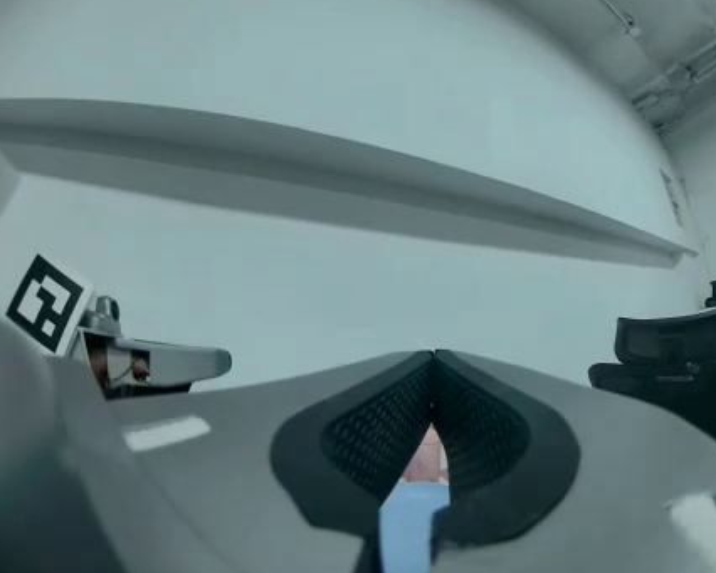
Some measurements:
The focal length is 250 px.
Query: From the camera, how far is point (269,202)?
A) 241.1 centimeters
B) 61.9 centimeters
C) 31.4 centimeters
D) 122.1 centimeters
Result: B
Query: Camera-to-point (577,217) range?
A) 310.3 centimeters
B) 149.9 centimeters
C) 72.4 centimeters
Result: C
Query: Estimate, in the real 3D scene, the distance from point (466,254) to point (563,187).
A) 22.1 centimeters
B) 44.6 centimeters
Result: B
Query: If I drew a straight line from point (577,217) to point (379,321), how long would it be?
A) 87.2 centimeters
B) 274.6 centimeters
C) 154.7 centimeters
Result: A
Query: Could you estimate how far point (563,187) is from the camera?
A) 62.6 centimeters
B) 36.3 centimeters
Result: A
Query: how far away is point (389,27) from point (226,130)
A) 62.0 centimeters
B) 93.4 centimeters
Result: A
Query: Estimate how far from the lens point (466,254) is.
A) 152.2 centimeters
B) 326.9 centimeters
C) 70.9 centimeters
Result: C
